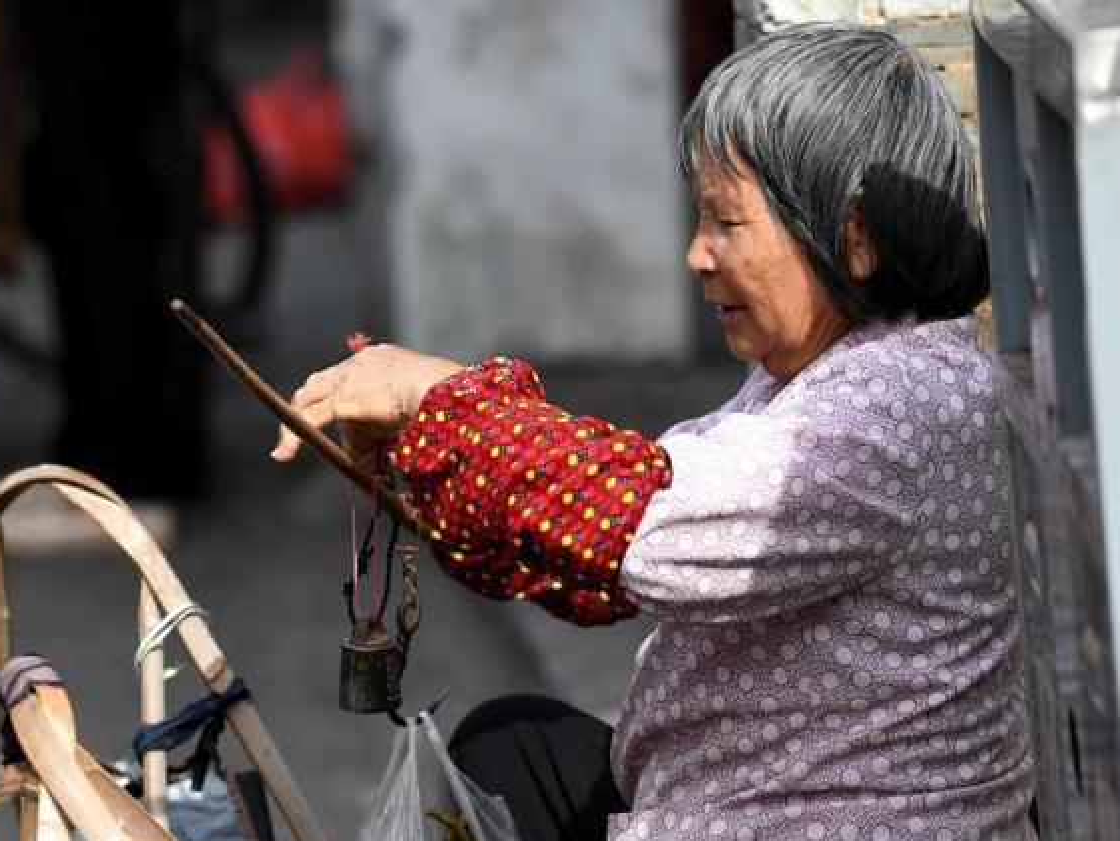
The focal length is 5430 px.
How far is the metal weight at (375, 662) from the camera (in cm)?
503.5
